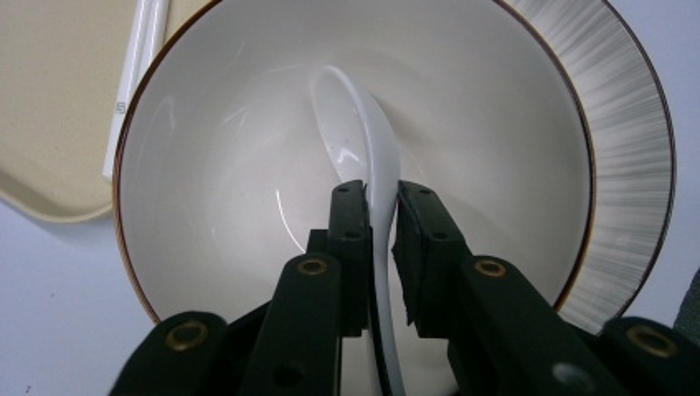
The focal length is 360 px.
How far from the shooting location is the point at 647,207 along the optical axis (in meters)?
0.188

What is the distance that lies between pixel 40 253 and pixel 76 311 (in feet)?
0.117

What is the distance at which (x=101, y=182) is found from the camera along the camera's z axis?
0.610 ft

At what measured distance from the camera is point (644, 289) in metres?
0.186

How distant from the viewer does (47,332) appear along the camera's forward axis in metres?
0.177

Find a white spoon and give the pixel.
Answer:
[355, 124]

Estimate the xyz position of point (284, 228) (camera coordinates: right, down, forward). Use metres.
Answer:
(-0.035, 0.017, 0.193)

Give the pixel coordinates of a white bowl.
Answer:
[207, 165]

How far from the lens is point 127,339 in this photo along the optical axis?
0.178 metres

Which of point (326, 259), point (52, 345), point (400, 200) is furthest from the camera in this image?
point (52, 345)

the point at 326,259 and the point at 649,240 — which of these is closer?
the point at 326,259

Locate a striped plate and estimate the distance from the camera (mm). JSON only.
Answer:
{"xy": [626, 124], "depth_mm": 193}

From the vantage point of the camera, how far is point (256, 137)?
18.9 cm

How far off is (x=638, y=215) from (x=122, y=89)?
0.924ft

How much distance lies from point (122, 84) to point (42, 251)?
9.6 centimetres

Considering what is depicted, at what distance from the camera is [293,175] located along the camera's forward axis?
195 mm

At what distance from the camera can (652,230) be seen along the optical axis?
18.7 centimetres

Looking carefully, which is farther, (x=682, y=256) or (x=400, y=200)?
(x=682, y=256)

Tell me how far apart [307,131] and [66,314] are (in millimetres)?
153

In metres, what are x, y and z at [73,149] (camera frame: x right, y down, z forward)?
(-0.145, -0.025, 0.188)
